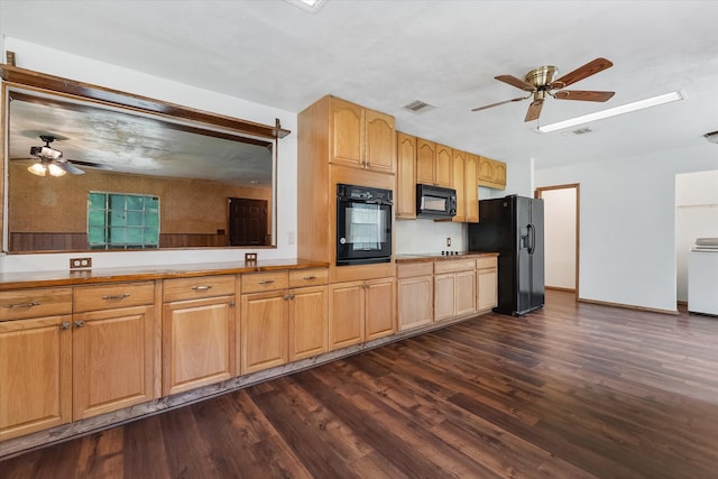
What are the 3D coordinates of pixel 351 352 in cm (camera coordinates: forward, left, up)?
(317, 7, -116)

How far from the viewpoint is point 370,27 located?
77.6 inches

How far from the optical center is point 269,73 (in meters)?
2.52

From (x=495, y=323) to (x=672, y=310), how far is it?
2.96 metres

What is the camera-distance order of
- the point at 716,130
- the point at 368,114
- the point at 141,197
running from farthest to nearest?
the point at 716,130 → the point at 368,114 → the point at 141,197

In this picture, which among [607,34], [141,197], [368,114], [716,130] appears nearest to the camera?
[607,34]

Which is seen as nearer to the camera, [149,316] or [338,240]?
[149,316]

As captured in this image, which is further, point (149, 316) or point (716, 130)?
point (716, 130)

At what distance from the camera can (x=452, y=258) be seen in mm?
4078

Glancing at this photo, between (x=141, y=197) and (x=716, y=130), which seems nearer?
(x=141, y=197)

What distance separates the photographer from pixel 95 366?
74.1 inches

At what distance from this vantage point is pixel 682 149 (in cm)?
469

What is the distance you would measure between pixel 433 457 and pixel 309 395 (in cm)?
103

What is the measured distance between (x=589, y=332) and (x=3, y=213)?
5.67 metres

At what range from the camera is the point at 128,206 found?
2.43m

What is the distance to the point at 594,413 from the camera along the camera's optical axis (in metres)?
2.11

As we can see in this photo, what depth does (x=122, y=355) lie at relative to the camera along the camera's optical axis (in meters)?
1.96

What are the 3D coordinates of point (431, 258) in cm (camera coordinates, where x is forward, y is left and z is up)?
(381, -89, -24)

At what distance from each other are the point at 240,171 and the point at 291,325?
1559mm

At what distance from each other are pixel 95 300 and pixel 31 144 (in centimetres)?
124

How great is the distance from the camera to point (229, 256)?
9.56ft

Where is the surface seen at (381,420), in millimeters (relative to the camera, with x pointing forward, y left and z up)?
(2029, -151, -1189)

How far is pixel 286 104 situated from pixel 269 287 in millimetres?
1844
